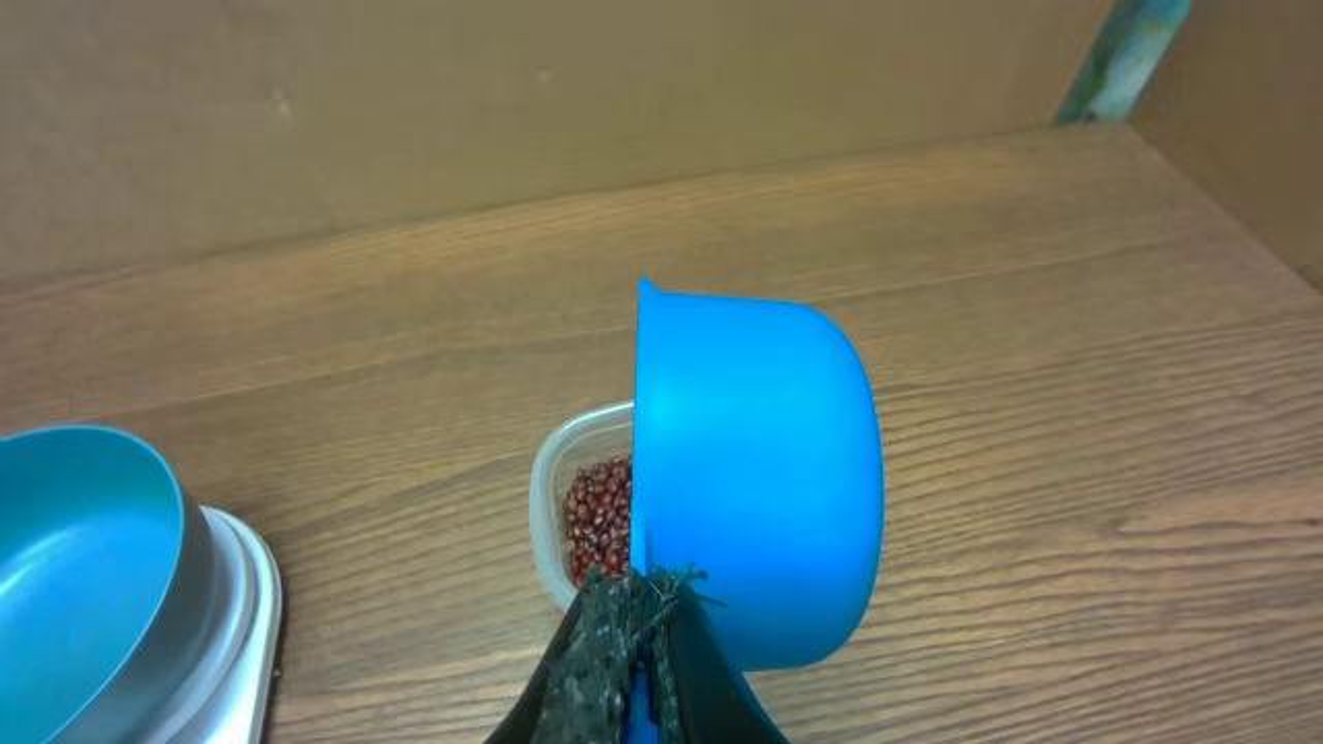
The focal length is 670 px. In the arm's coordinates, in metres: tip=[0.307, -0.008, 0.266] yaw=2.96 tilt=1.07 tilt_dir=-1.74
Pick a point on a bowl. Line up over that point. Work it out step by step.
Bowl: pixel (108, 567)
Going straight down, the gripper lands: below the image
Error right in the image ~ -0.296 m
Error up in the image ~ 0.095 m
Image right, in the arm's axes = (cos(yaw), sin(yaw)) = (cos(2.96), sin(2.96)) = (-0.984, 0.181)
Image up, in the arm's axes = (-sin(yaw), cos(yaw)) = (-0.181, -0.984)
Move = error right * image right + error up * image up = -0.296 * (-0.984, 0.181) + 0.095 * (-0.181, -0.984) = (0.274, -0.147) m
New position = tip + move = (0.307, -0.008) + (0.274, -0.147) = (0.581, -0.155) m
Distance to move = sqrt(0.274**2 + (-0.147)**2) = 0.311 m
Lined up before moving (within 0.02 m)? 0.311 >= 0.02, so no
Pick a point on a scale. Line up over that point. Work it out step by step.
Scale: pixel (213, 711)
Going straight down, the gripper lands: below the image
Error right in the image ~ -0.220 m
Error up in the image ~ 0.029 m
Image right, in the arm's axes = (cos(yaw), sin(yaw)) = (cos(2.96), sin(2.96)) = (-0.984, 0.181)
Image up, in the arm's axes = (-sin(yaw), cos(yaw)) = (-0.181, -0.984)
Move = error right * image right + error up * image up = -0.220 * (-0.984, 0.181) + 0.029 * (-0.181, -0.984) = (0.211, -0.068) m
New position = tip + move = (0.307, -0.008) + (0.211, -0.068) = (0.518, -0.076) m
Distance to move = sqrt(0.211**2 + (-0.068)**2) = 0.222 m
Lined up before moving (within 0.02 m)? 0.222 >= 0.02, so no
